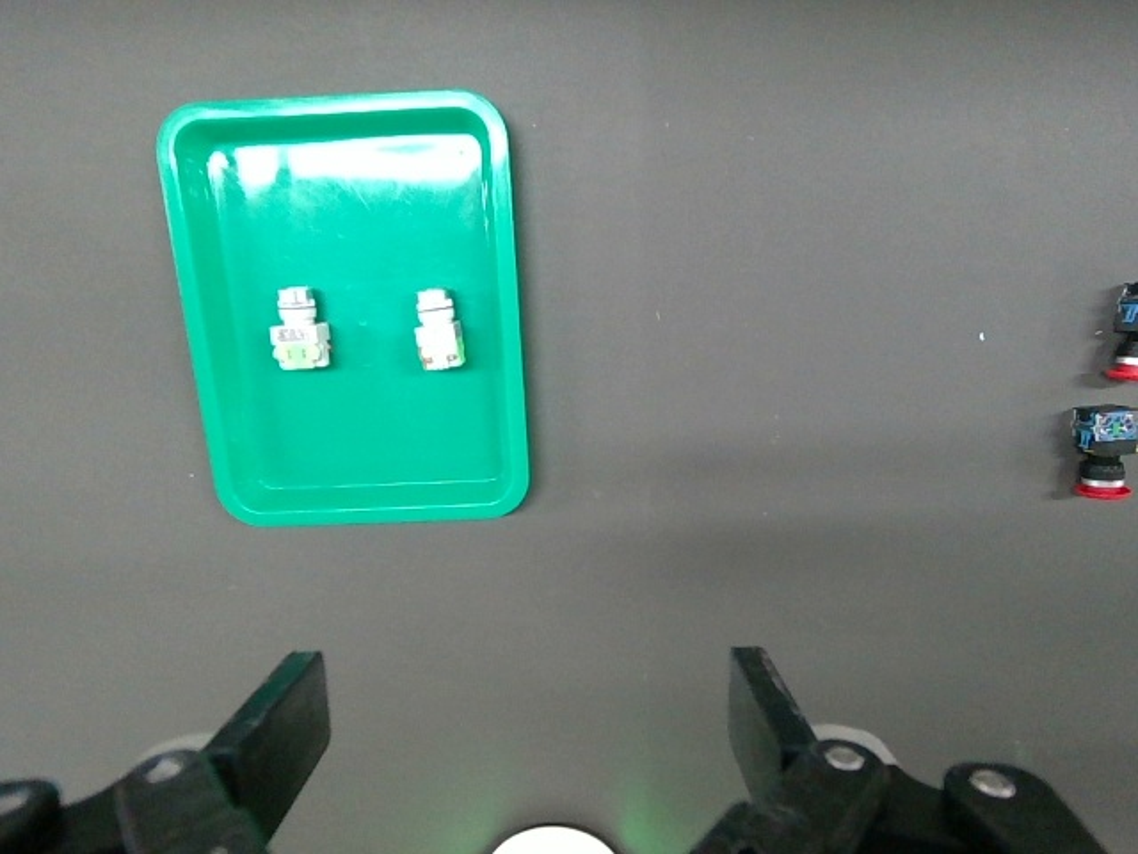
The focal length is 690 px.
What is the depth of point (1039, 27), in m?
0.507
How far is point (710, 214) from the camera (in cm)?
54.3
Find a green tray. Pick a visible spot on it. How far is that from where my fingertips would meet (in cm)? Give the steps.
Where the fingertips would meet: at (531, 695), depth: about 16.4 cm
Green tray: at (368, 200), depth: about 54.3 cm
Ahead = object depth - fingertip depth = 54.3 - 16.4 = 37.9 cm
Right of the fingertips: about -15.2 cm
Down from the fingertips: about -24.8 cm
Distance = sqrt(ahead^2 + right^2 + down^2) = sqrt(37.9^2 + (-15.2)^2 + (-24.8)^2) = 47.8 cm
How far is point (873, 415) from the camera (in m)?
0.579
